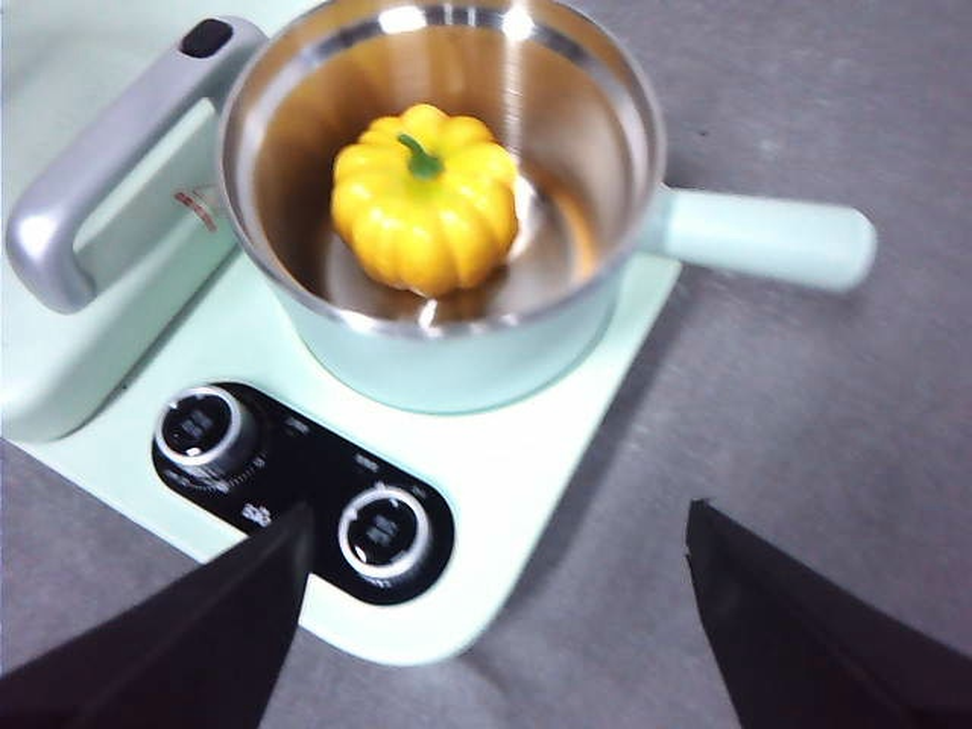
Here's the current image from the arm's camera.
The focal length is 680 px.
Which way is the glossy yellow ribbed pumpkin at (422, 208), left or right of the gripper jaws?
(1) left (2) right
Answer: (1)
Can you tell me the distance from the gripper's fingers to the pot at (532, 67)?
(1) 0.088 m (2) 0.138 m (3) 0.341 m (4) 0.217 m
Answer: (4)
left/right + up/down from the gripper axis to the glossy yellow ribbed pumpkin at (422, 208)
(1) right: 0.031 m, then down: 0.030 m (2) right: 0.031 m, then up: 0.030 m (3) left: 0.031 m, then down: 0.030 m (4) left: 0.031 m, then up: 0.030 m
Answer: (4)
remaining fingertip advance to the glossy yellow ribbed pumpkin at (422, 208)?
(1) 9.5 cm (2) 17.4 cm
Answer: (2)
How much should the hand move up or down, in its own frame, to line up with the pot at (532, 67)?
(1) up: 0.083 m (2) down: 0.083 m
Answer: (1)
